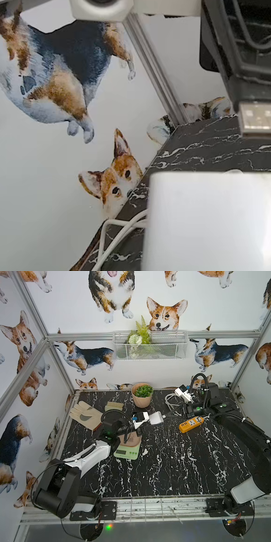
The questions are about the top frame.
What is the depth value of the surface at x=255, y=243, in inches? 2.8 in
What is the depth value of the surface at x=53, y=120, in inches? 26.1 in
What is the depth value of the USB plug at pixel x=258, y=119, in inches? 3.7 in
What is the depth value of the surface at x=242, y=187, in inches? 3.0 in
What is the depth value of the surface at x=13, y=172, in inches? 23.6 in
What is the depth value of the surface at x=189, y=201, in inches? 3.1 in
